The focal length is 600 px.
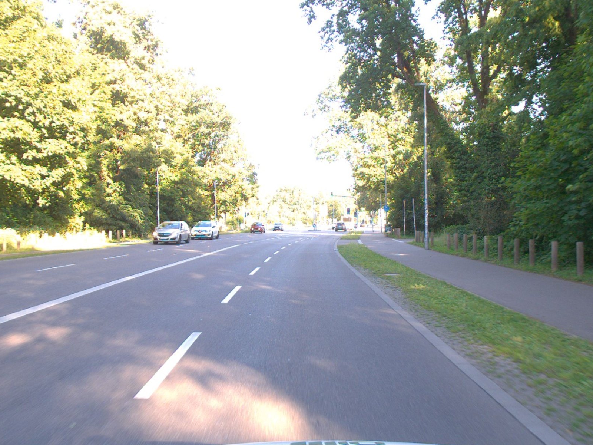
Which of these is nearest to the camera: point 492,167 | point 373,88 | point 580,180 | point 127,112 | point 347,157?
point 580,180

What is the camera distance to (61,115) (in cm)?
2918

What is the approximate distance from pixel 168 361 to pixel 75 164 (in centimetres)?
2743

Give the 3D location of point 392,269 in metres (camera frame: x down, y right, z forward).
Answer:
(1.40, 2.99, 18.60)

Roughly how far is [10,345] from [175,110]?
202 feet

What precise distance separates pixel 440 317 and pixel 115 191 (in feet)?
151

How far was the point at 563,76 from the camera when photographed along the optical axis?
20.9 metres

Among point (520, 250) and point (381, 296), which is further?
point (520, 250)

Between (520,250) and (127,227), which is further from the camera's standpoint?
(127,227)

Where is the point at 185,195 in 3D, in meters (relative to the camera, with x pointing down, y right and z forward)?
(-3.21, -13.97, 75.88)

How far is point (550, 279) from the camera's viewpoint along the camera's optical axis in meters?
15.1

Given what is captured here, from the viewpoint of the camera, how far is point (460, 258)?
23.5 m

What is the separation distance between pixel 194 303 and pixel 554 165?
37.2 ft

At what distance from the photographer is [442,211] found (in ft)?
170

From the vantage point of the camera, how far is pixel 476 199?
30.9 m

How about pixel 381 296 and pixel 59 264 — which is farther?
pixel 59 264

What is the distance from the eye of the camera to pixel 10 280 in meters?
14.7

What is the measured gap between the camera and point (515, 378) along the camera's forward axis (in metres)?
5.90

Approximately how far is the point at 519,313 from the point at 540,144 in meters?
10.5

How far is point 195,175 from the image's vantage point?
256 feet

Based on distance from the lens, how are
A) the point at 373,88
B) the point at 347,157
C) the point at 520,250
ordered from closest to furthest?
the point at 520,250 → the point at 373,88 → the point at 347,157

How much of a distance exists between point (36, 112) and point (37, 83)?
51.7 inches

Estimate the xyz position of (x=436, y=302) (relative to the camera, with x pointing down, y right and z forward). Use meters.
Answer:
(1.43, 2.66, 11.31)
